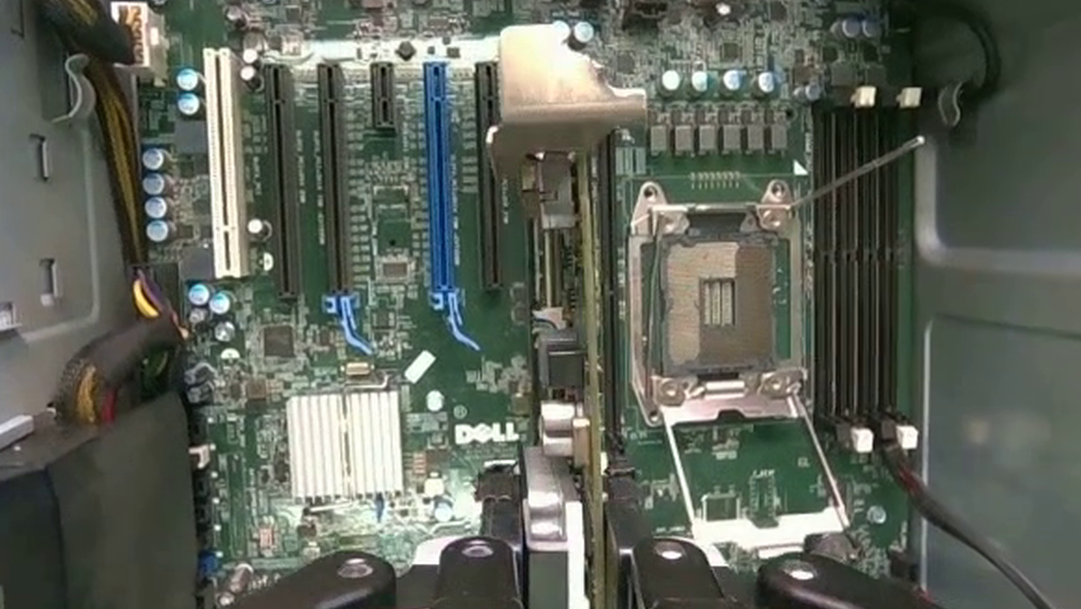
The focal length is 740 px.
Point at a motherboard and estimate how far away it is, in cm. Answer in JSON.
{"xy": [386, 308], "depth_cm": 29.6}
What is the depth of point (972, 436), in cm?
29.1
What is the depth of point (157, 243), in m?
0.282
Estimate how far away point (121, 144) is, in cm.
26.5
